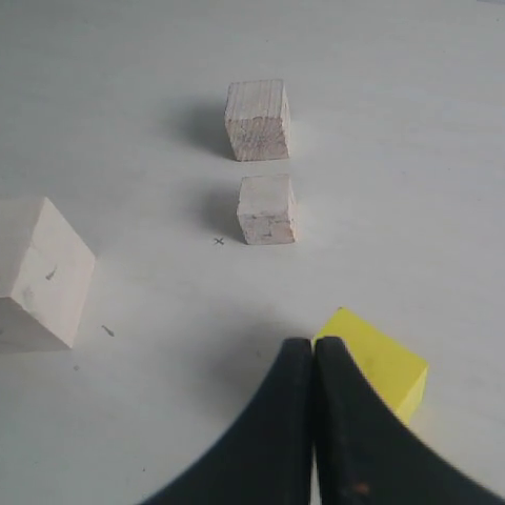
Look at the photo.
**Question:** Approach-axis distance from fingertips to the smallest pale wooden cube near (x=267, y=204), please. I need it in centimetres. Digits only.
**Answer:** 27.1

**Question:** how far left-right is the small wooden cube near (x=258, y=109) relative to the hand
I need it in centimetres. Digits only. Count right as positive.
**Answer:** -3.7

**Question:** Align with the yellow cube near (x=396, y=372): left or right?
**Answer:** right

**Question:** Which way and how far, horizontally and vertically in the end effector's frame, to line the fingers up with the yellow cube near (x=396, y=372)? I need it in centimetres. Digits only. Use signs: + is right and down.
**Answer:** [4.8, 9.4]

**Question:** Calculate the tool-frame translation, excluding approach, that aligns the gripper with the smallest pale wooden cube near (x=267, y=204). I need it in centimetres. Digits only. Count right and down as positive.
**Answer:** [-2.7, 4.3]

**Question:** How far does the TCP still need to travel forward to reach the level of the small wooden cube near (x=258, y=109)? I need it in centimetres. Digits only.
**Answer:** 34.0

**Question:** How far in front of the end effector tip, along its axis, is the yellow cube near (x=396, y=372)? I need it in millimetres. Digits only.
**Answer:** 133

